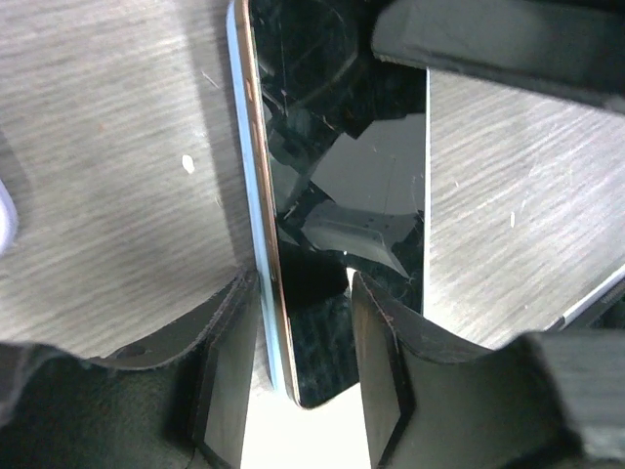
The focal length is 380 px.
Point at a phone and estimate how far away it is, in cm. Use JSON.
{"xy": [333, 117], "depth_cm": 13.4}
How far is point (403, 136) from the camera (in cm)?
14.9
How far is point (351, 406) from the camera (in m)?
0.193
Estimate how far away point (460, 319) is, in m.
0.220
